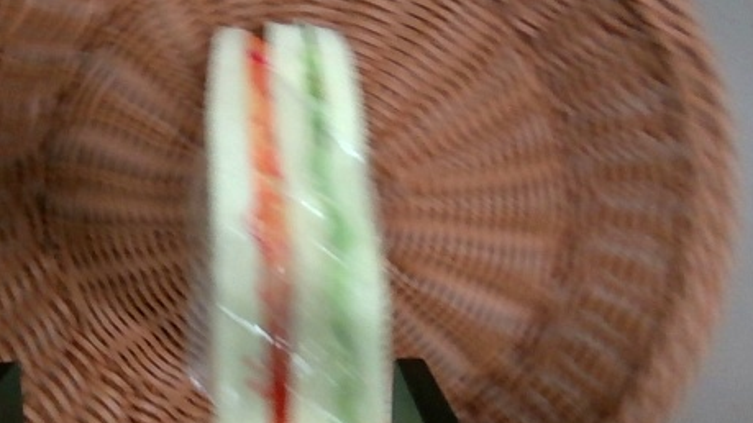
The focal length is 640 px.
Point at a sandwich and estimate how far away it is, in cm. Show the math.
Pixel: (294, 289)
Edges: (206, 263), (385, 258)
Size in pixels = √((385 - 206)² + (263 - 258)²) = 179 px
True size ≈ 5.2 cm
Depth = focal length × true size / size in pixels = 640 × 5.2 / 179 = 18.6 cm
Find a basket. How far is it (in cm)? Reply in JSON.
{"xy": [550, 9], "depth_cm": 23.1}
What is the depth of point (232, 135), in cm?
20.3
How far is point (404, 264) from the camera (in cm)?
26.0
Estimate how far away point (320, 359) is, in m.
0.17
